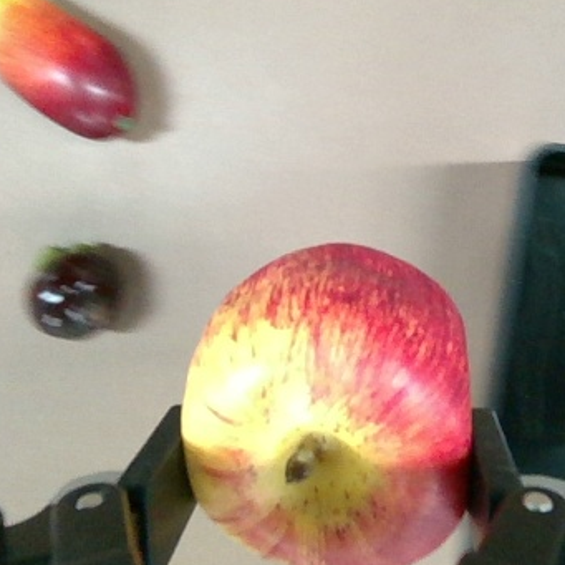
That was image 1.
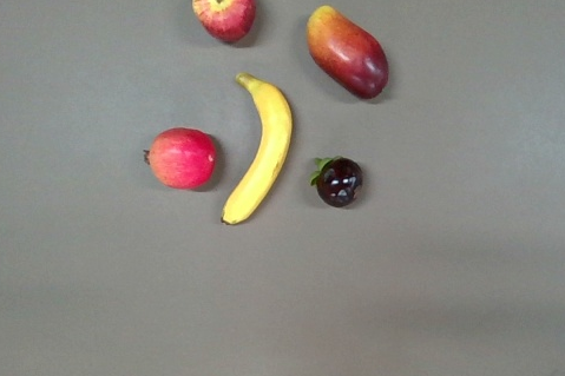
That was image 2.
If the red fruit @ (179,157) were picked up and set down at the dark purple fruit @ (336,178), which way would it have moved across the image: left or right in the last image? right
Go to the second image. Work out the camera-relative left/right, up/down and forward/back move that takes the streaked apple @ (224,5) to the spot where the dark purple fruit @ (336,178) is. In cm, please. 12.8 centimeters right, 18.9 centimeters down, 4.2 centimeters forward
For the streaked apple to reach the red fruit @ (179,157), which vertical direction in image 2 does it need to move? down
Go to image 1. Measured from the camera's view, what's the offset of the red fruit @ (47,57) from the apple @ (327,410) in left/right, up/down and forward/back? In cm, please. 18.9 centimeters left, 13.5 centimeters up, 26.1 centimeters forward
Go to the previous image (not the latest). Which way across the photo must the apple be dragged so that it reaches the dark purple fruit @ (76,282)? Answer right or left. left
